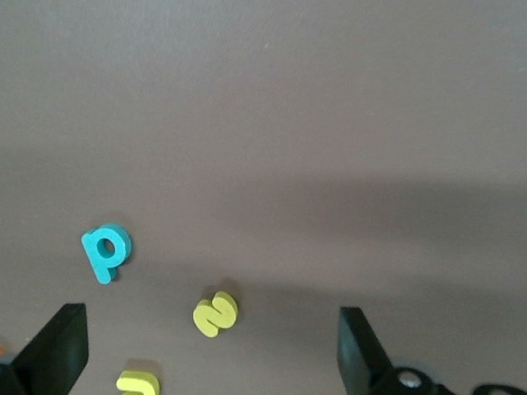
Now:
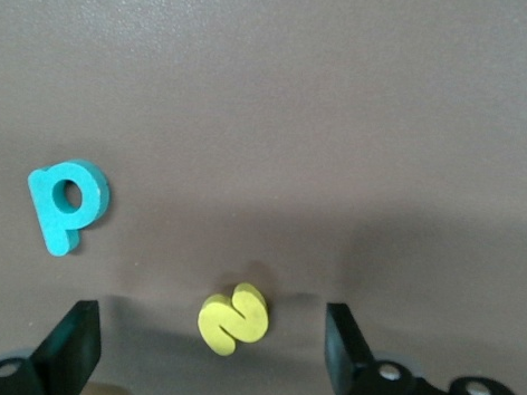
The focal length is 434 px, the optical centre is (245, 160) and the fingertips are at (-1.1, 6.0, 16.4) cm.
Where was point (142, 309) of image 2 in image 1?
[160, 311]
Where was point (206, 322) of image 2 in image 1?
[198, 317]
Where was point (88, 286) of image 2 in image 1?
[125, 300]
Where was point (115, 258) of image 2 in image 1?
[140, 281]
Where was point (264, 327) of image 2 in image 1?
[233, 318]
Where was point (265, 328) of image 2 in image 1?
[234, 319]
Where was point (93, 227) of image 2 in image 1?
[124, 264]
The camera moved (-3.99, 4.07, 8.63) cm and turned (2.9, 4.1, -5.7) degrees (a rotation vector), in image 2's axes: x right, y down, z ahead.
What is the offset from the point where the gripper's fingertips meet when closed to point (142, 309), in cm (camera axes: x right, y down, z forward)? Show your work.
In image 1: (160, 311)
Lens distortion: small
Without the rotation = (160, 311) rotated by (-2.9, -4.1, 5.7) degrees = (109, 328)
Disparity in x = 109 − 142 = -33 px
Pixels from centre = 109 − 245 = -136 px
Depth = (focal length × move right − pixels from centre × move ahead) / disparity = (434 × (-3.99) − (-136) × 8.63) / (-33) = (-1731.66 − (-1173.68)) / (-33) = -557.98 / (-33) = 16.9 cm
Right of the camera = (x − centre x) × depth / focal length = (142 − 245) × 16.9 / 434 = -4.0 cm
Down from the camera = (y − centre y) × depth / focal length = (309 − 160) × 16.9 / 434 = 5.8 cm
From the fingertips = (right, down, depth) − fingertips = (-4.0, 5.8, 16.9) − (-1.1, 6.0, 16.4) = (-2.9, -0.2, 0.5) cm
If I closed now, would that point be between the fingertips? maybe
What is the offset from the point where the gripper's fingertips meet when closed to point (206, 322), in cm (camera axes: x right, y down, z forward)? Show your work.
In image 1: (198, 317)
Lens distortion: small
Without the rotation = (198, 317) rotated by (-2.9, -4.1, 5.7) degrees = (148, 337)
Disparity in x = 148 − 206 = -58 px
Pixels from centre = 148 − 245 = -97 px
Depth = (focal length × move right − pixels from centre × move ahead) / disparity = (434 × (-3.99) − (-97) × 8.63) / (-58) = (-1731.66 − (-837.11)) / (-58) = -894.55 / (-58) = 15.4 cm
Right of the camera = (x − centre x) × depth / focal length = (206 − 245) × 15.4 / 434 = -1.4 cm
Down from the camera = (y − centre y) × depth / focal length = (322 − 160) × 15.4 / 434 = 5.7 cm
From the fingertips = (right, down, depth) − fingertips = (-1.4, 5.7, 15.4) − (-1.1, 6.0, 16.4) = (-0.3, -0.3, -1.0) cm
If I closed now, would that point be between the fingertips? yes
